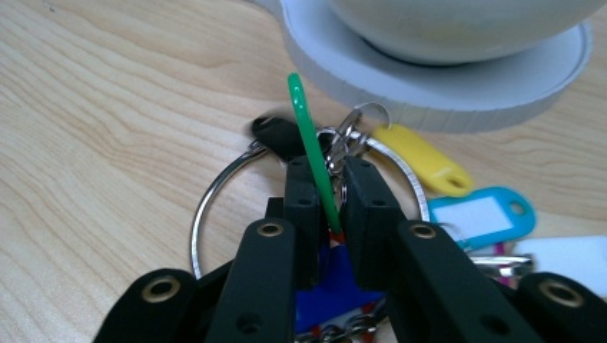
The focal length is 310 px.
Question: If this photo were rotated 180 degrees, which would then sit nearer the bottom edge, the yellow tag at [423, 157] or the blue tag at [480, 210]?
Answer: The yellow tag.

Question: With the camera held level facing north, which way from centre lies the white stand at [430, 92], west or east?
Answer: East.

Question: If the yellow tag at [423, 157] were pushed to the right in the image, would it end up nearer the photo's centre?
Answer: No.

